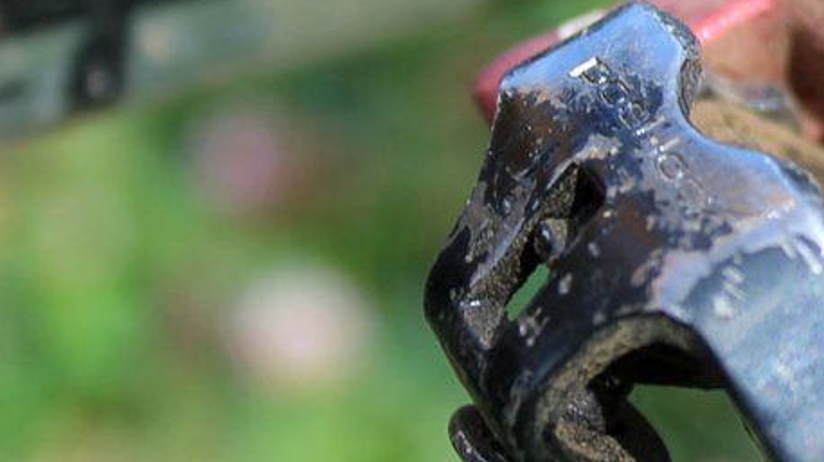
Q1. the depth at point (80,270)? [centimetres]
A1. 44.3 cm

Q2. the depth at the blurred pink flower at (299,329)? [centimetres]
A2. 43.9 cm

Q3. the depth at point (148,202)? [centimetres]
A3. 45.7 cm

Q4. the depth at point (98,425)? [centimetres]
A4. 43.3 cm

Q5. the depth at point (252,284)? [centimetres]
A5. 44.7 cm

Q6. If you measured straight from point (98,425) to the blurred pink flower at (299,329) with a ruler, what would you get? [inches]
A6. 0.9 in

